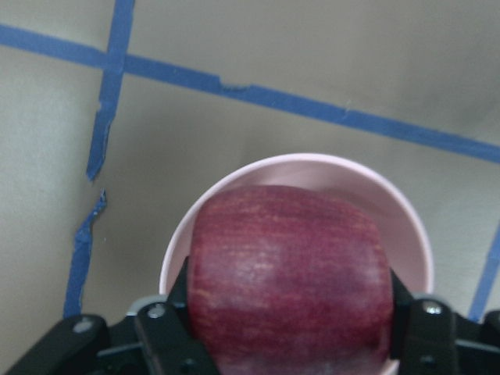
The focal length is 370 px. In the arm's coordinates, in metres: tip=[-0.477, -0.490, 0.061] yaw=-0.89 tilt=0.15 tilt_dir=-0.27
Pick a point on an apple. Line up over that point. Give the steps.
Apple: pixel (291, 289)
Spot straight below the gripper: (282, 274)
Gap right in the image ~ -0.005 m, after correcting for the viewing angle (in raw pixels, the point is right of the landing spot)
Gap up in the image ~ 0.013 m, after correcting for the viewing angle (in raw pixels, the point is below the landing spot)
Image right, in the arm's axes = (cos(yaw), sin(yaw)) = (cos(-0.89), sin(-0.89)) = (0.629, -0.777)
Image up, in the arm's axes = (-sin(yaw), cos(yaw)) = (0.777, 0.629)
Move = gap right * image right + gap up * image up = -0.005 * (0.629, -0.777) + 0.013 * (0.777, 0.629) = (0.007, 0.012) m
Goal = tip + move = (-0.477, -0.490) + (0.007, 0.012) = (-0.470, -0.478) m
Length of the move = sqrt(0.007**2 + 0.012**2) = 0.014 m
Lined up to begin with (within 0.02 m)? 0.014 < 0.02, so yes
